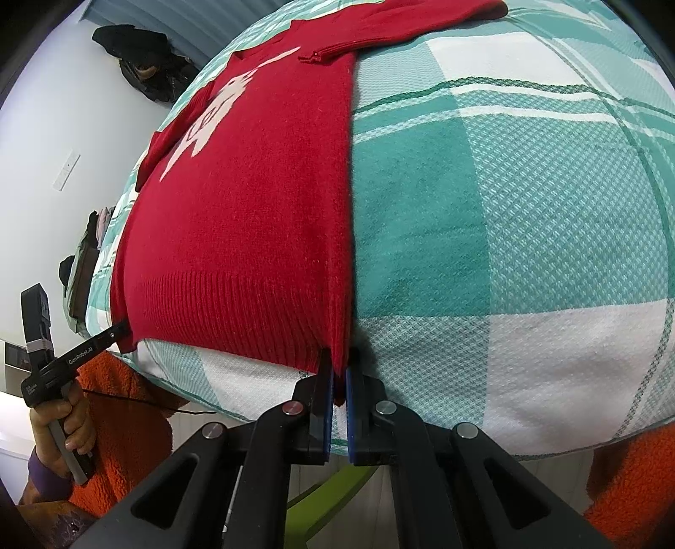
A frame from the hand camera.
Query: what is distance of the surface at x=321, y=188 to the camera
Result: Estimated at 9.8 cm.
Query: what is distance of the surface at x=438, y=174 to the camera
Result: Estimated at 7.2 cm.
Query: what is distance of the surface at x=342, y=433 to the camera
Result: Estimated at 10.4 cm.
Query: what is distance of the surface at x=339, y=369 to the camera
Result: Estimated at 9.4 cm.
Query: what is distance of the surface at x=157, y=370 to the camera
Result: Estimated at 19.7 cm.
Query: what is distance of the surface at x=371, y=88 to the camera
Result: Estimated at 9.7 cm.
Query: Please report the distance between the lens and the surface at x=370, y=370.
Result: Depth: 9.3 cm.
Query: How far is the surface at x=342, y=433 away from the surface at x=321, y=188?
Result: I'd say 10.5 cm.
